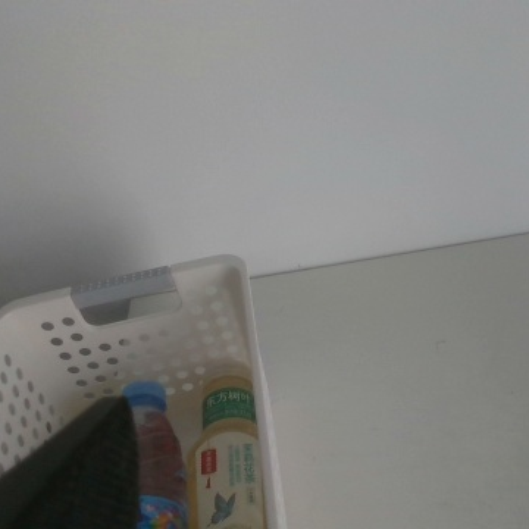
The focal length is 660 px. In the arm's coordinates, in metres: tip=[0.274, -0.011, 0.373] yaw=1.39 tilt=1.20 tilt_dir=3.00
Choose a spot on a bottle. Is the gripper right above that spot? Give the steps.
Bottle: pixel (165, 443)
Spot straight below the gripper: below the picture
Gap right in the picture ≈ -0.154 m
Gap up in the picture ≈ 0.210 m
Picture right, in the arm's axes = (cos(yaw), sin(yaw)) = (cos(1.39), sin(1.39)) = (0.180, 0.984)
Picture up, in the arm's axes = (-sin(yaw), cos(yaw)) = (-0.984, 0.180)
Move = gap right × picture right + gap up × picture up = -0.154 × (0.180, 0.984) + 0.210 × (-0.984, 0.180) = (-0.234, -0.114) m
Goal = tip + move = (0.274, -0.011) + (-0.234, -0.114) = (0.040, -0.125) m
Length of the move = √((-0.234)² + (-0.114)²) = 0.260 m
Lined up (within 0.02 m)? 0.260 ≥ 0.02, so no
